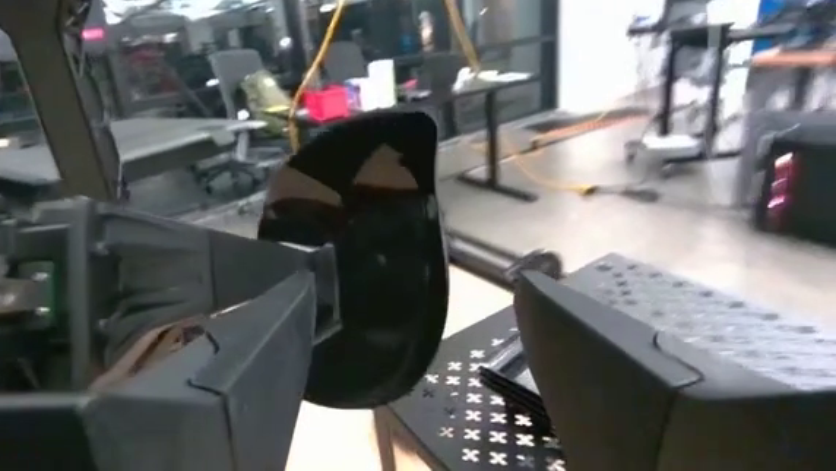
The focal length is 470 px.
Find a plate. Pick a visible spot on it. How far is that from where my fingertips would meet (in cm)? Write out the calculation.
Where the fingertips would meet: at (423, 288), depth ≈ 10.9 cm
Plate: at (367, 255), depth ≈ 15.3 cm
Ahead = object depth − fingertip depth = 15.3 − 10.9 = 4.4 cm
Right of the fingertips ≈ -1.4 cm
Down from the fingertips ≈ -0.3 cm
Total distance = √(ahead² + right² + down²) = √(4.4² + (-1.4)² + (-0.3)²) = 4.6 cm
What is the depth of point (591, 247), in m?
2.42
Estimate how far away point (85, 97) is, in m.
0.37
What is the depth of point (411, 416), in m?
0.23
